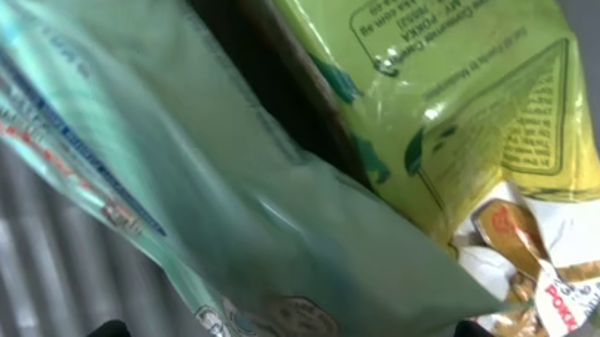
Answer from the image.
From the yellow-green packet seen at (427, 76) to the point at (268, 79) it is 0.055 m.
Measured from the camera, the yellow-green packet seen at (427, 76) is 0.080 m away.
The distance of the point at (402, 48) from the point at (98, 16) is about 0.050 m.
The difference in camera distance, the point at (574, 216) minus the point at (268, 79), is -0.026 m.
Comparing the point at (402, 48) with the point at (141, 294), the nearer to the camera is the point at (402, 48).
